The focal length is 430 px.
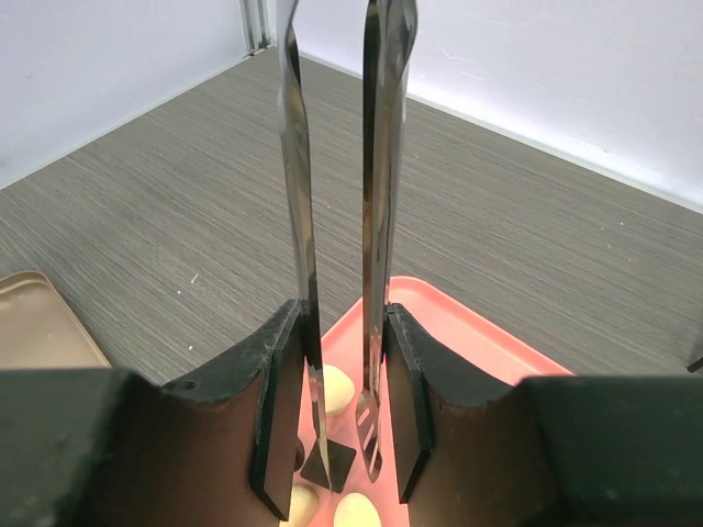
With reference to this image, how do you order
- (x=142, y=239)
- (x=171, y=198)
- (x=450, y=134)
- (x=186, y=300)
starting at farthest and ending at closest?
(x=450, y=134), (x=171, y=198), (x=142, y=239), (x=186, y=300)

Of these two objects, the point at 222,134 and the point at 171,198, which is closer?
the point at 171,198

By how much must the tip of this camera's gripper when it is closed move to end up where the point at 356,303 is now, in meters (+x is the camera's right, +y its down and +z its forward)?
(0.005, 0.014, 0.195)

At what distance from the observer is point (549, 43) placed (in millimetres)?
457

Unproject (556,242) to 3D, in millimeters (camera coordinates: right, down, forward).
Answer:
(194, -20, 410)

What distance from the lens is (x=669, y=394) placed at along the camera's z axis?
0.034 metres

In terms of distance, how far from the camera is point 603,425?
3.3 centimetres

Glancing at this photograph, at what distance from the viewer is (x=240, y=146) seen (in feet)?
1.597

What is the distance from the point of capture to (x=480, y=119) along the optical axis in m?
0.545

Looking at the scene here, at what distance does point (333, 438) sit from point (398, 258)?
0.555 ft

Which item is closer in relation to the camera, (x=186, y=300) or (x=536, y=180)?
(x=186, y=300)

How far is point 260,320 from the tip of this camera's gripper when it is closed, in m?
0.211

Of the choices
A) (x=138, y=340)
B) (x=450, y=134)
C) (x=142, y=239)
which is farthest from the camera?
(x=450, y=134)

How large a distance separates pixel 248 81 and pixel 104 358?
0.412m

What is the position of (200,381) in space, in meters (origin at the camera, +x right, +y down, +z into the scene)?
(-0.028, 0.022, 0.079)

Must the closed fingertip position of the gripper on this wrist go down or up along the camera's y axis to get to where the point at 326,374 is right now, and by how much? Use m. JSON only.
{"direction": "down", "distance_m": 0.059}

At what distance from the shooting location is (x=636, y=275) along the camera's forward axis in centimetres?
38.7

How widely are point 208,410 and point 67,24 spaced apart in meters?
0.591

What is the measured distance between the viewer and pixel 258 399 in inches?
2.90

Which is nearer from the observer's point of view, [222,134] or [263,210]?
[263,210]

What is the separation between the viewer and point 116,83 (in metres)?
0.546

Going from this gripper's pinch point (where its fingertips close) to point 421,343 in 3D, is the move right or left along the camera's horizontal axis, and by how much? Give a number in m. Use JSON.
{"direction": "right", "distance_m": 0.019}

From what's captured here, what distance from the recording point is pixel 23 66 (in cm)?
45.7

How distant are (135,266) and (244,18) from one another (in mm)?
469

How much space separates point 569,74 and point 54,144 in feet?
1.985

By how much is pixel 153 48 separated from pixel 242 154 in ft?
0.759

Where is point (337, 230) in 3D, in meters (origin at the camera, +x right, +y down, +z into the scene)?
(-0.015, -0.031, 0.410)
